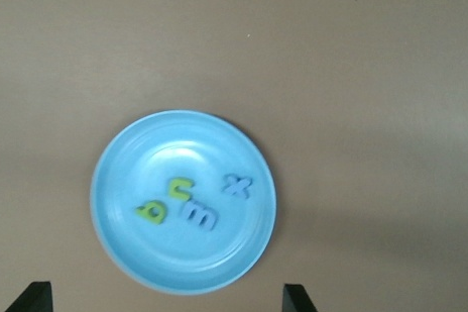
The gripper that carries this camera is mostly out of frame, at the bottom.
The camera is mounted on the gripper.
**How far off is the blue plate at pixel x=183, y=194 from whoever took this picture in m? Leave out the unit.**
0.428

